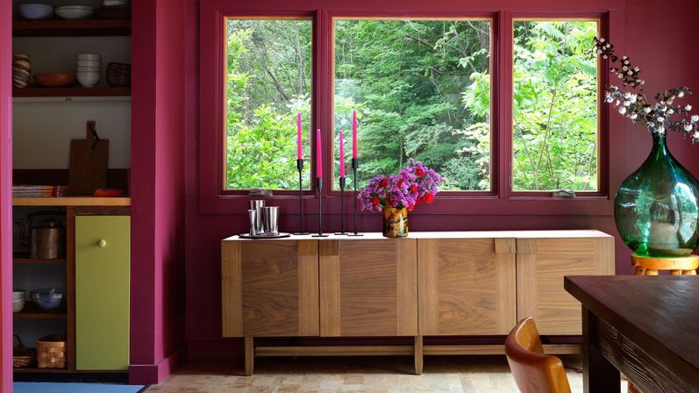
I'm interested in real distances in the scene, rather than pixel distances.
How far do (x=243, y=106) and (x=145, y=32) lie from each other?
0.83 metres

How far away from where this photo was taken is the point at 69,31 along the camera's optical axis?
4524 mm

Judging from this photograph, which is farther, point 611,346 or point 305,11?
point 305,11

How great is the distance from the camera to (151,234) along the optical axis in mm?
4138

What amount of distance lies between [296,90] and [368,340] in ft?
5.39

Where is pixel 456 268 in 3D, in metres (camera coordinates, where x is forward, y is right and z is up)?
(4.10, 0.60, -0.40)

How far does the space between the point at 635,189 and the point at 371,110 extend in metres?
1.71

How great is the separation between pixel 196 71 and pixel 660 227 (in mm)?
2886

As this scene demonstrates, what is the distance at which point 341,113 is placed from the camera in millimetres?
4689

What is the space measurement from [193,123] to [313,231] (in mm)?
1008

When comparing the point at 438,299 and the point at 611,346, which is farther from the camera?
the point at 438,299

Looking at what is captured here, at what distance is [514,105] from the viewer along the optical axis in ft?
15.0

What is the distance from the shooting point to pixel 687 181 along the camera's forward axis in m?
3.74

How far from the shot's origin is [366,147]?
4.69 metres

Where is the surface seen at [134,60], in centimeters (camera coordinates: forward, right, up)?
(410, -118, 75)

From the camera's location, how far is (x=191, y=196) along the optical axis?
4651mm

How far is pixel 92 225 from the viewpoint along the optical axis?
4.14 m

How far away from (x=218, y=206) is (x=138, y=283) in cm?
73

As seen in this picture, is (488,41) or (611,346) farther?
(488,41)

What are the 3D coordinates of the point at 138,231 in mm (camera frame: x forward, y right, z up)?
(4138, -1158, -188)

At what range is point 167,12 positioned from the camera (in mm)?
4294
